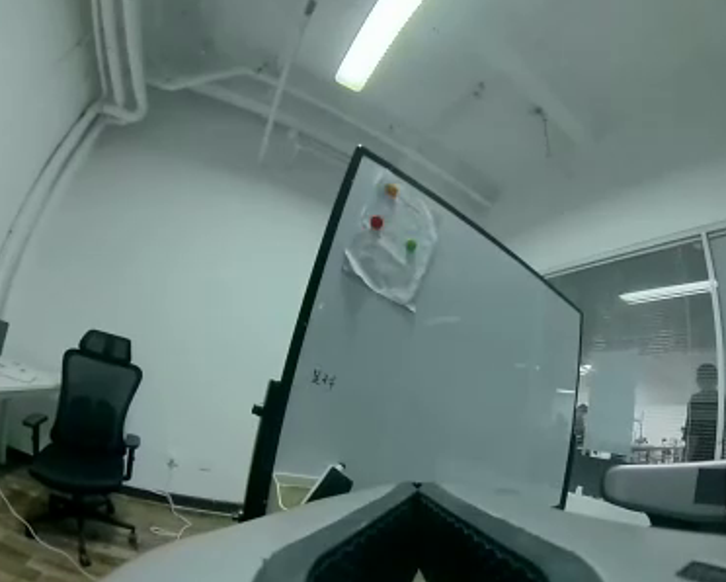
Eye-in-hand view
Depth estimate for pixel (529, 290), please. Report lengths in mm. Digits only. 950
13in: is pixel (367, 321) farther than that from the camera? yes
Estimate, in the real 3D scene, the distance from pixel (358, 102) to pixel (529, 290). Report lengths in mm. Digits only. 2484
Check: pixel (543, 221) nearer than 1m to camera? no
